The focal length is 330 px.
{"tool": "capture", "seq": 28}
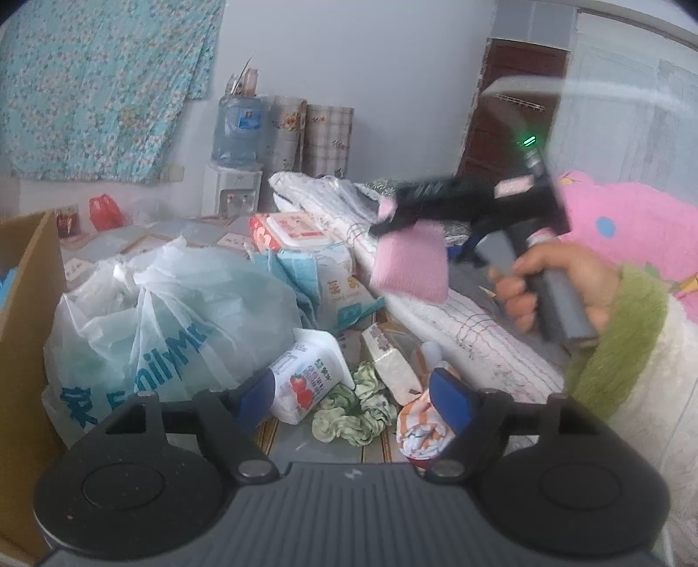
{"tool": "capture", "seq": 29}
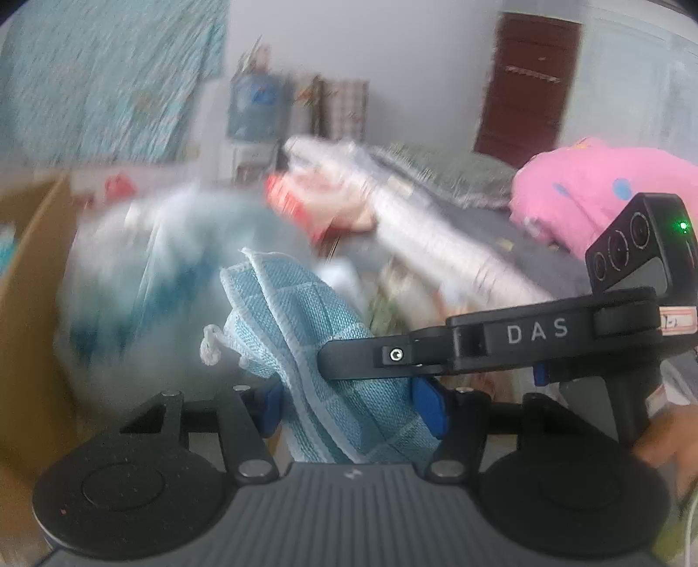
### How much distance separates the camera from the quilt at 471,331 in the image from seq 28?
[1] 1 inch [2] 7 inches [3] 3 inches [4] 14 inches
4

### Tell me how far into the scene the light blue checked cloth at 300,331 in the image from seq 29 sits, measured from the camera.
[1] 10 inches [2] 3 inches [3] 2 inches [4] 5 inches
4

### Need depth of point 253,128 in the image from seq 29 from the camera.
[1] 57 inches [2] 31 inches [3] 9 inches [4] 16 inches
1

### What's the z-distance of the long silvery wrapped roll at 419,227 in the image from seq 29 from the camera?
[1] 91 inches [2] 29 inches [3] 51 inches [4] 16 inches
4

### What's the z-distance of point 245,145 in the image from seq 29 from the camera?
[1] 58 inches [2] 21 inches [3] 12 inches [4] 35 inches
1

